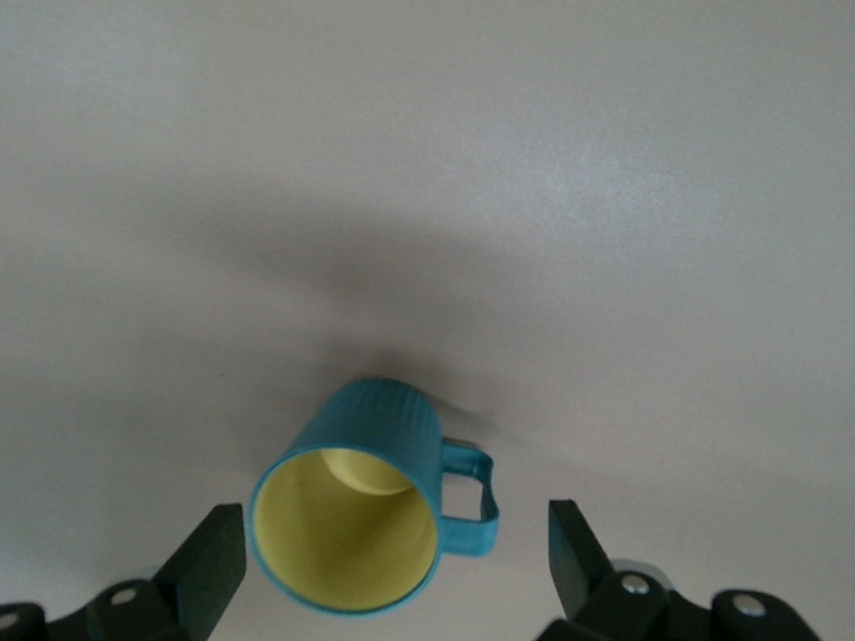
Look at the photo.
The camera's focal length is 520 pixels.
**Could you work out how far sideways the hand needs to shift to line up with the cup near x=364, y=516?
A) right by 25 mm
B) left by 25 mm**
B

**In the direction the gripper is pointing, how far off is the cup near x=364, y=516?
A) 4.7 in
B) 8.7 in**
A

